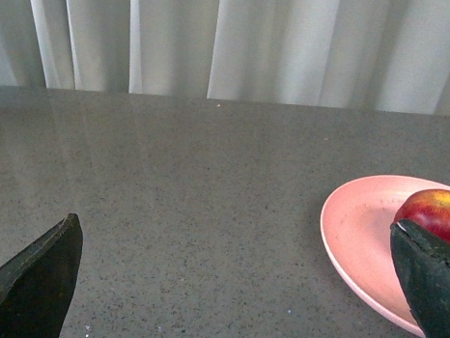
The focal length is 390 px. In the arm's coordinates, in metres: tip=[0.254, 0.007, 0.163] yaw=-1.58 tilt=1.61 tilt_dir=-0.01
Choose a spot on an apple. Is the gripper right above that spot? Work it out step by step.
Apple: at (441, 217)
Spot straight below the gripper: below the picture
Error right in the picture ≈ 0.228 m
Error up in the picture ≈ 0.211 m
Picture right, in the arm's axes = (cos(yaw), sin(yaw)) = (cos(-1.58), sin(-1.58)) = (-0.009, -1.000)
Picture up, in the arm's axes = (-sin(yaw), cos(yaw)) = (1.000, -0.009)
Move = error right · picture right + error up · picture up = 0.228 · (-0.009, -1.000) + 0.211 · (1.000, -0.009) = (0.209, -0.230) m
Target = tip + move = (0.254, 0.007) + (0.209, -0.230) = (0.463, -0.223) m
Distance to move = √(0.209² + (-0.230)²) = 0.311 m
Lined up (within 0.02 m)? 0.311 ≥ 0.02, so no
